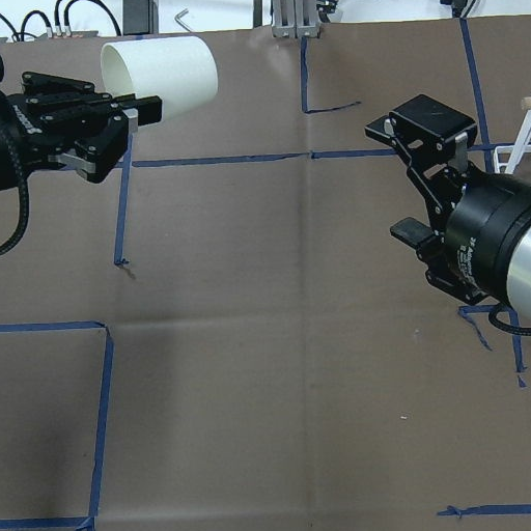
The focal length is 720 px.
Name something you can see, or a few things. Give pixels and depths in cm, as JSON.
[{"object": "black power adapter", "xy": [140, 8], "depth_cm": 120.8}]
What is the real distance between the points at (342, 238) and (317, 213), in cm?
5.1
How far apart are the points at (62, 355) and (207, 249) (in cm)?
22.4
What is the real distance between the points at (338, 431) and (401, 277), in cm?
21.3
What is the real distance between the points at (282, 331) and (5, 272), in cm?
37.3
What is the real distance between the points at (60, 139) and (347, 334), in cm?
43.5
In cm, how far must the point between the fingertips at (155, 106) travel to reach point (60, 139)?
10.5
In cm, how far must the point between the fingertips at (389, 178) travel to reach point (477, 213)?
14.1
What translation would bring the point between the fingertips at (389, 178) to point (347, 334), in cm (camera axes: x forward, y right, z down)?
29.5, -1.0, 12.6
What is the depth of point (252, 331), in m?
0.880
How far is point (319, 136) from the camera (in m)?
0.995
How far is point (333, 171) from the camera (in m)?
0.974
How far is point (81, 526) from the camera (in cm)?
79.6
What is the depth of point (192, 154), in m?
0.992
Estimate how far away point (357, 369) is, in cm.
85.7
